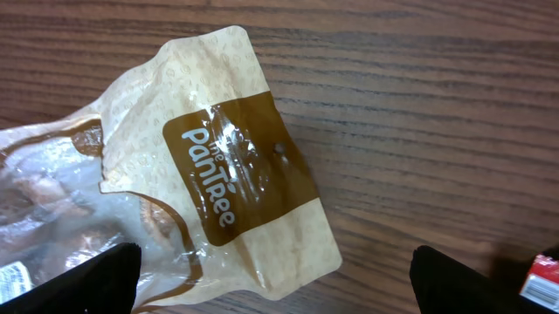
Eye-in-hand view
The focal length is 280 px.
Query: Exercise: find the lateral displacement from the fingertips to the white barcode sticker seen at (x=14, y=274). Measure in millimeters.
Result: 142 mm left.
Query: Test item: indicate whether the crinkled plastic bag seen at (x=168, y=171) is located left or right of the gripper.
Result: Left.
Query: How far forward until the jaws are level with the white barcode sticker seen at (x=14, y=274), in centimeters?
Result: 3.9 cm.
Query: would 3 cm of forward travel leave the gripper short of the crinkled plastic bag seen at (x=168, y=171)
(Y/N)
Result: Y.
